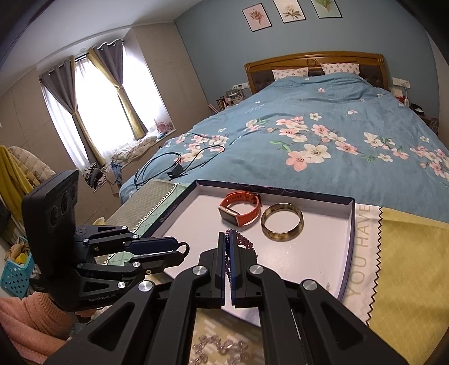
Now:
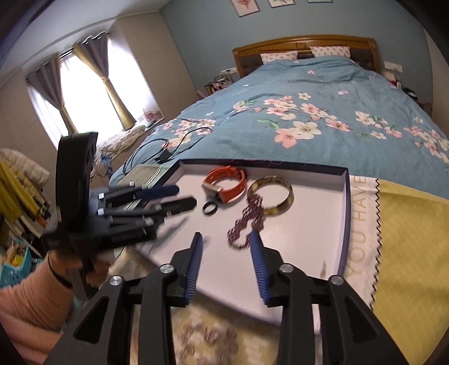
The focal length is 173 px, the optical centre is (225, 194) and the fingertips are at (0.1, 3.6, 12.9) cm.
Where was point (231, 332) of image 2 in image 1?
[243, 343]
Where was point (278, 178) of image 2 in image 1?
[290, 205]
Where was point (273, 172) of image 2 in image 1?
[285, 200]
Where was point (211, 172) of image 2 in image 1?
[228, 195]
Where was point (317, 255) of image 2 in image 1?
[321, 277]
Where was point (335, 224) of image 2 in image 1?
[340, 249]
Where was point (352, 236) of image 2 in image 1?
[353, 261]
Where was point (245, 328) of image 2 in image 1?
[256, 339]
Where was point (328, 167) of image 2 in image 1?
[336, 196]
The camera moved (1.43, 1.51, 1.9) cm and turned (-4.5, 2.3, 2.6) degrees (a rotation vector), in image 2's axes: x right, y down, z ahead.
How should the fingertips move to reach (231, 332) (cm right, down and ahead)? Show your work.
Same point in image 1: (243, 343)
Lens distortion: too large to triangulate
Depth ~ 12.4 cm
Right of the camera ~ 0.6 cm
Down from the camera ~ 13.0 cm
Offset = (right, down, depth) - fingertips = (0.6, 13.0, 12.4) - (0.1, 3.6, 12.9) = (0.5, 9.4, -0.5) cm
Between the fingers? no
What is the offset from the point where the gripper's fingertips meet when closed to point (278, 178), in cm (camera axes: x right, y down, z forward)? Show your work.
Same point in image 1: (290, 205)
Lens distortion: small
Corrected for the turn = (290, 205) rotated by (4.5, -2.3, -2.6) degrees = (282, 189)
Parallax in y = 189 - 178 = 11 px
Pixels from centre = 189 - 194 = -5 px
Depth = (focal length * move down - pixels from centre * move ahead) / parallax = (173 * 1.51 - (-5) * 1.9) / 11 = (261.23 - (-9.5)) / 11 = 270.73 / 11 = 24.6 cm
Right of the camera ~ 7.8 cm
Down from the camera ~ -2.3 cm
Offset = (right, down, depth) - fingertips = (7.8, -2.3, 24.6) - (0.1, 3.6, 12.9) = (7.7, -5.9, 11.7) cm
Between the fingers? no
